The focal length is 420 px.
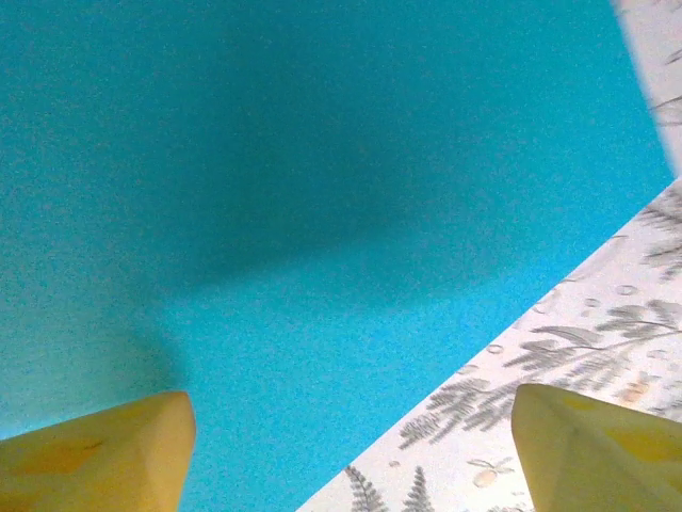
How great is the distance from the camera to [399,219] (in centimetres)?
10.0

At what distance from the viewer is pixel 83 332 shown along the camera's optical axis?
90mm

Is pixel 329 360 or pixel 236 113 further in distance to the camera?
pixel 329 360

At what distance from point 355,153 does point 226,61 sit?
31 mm

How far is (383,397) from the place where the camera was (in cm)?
11.9

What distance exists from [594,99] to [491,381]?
0.08 metres

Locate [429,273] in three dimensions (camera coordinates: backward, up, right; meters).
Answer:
(-0.107, -0.004, 0.022)

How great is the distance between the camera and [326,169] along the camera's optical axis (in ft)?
0.30

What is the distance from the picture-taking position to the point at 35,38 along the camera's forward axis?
7.0 centimetres

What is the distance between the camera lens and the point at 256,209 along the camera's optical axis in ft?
0.30

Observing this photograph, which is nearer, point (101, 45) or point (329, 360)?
point (101, 45)

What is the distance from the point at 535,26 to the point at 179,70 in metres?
0.08

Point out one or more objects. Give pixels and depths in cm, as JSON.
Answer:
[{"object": "paper", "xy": [266, 192], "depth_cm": 9.0}]

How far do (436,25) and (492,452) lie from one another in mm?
135

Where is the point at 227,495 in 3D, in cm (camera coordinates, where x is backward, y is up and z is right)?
(-11.8, -6.8, -3.4)

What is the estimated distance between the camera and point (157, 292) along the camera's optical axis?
0.299ft

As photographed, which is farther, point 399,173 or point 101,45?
point 399,173

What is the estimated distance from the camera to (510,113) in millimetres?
97
